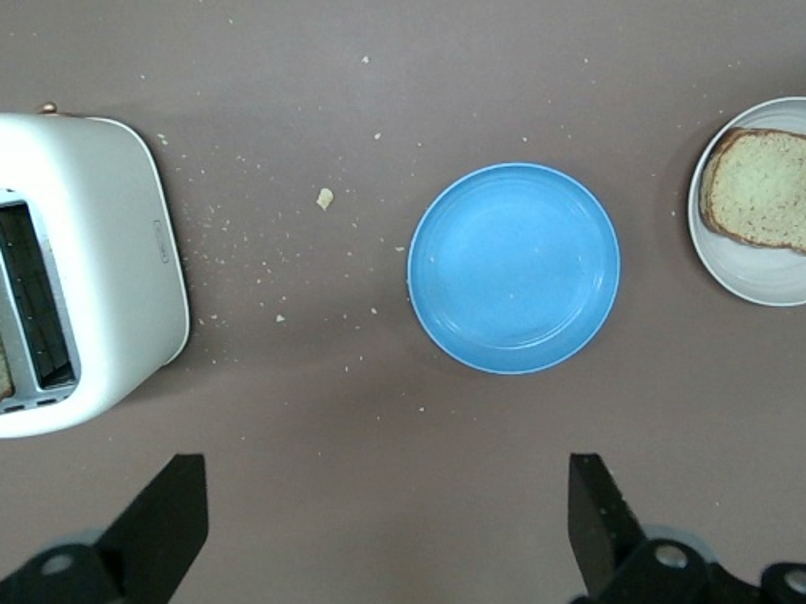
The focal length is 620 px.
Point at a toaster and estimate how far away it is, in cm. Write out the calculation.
Location: (54, 194)
Edge pixels: (15, 112), (87, 419)
Size in pixels = sqrt((87 - 15)^2 + (419 - 112)^2) = 315 px
Real size ≈ 21.5 cm
Depth = focal length * real size / size in pixels = 620 * 21.5 / 315 = 42.3 cm
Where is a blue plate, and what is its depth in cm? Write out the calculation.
Location: (513, 273)
Edge pixels: (408, 268), (619, 268)
Size in pixels = 619 - 408 = 211 px
Real size ≈ 20.0 cm
Depth = focal length * real size / size in pixels = 620 * 20.0 / 211 = 58.8 cm
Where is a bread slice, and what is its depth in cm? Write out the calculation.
Location: (778, 186)
Edge pixels: (765, 246), (789, 132)
Size in pixels = sqrt((789 - 765)^2 + (246 - 132)^2) = 116 px
Real size ≈ 10.9 cm
Depth = focal length * real size / size in pixels = 620 * 10.9 / 116 = 58.3 cm
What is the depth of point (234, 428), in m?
0.60
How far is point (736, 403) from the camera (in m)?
0.63
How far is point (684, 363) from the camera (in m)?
0.62
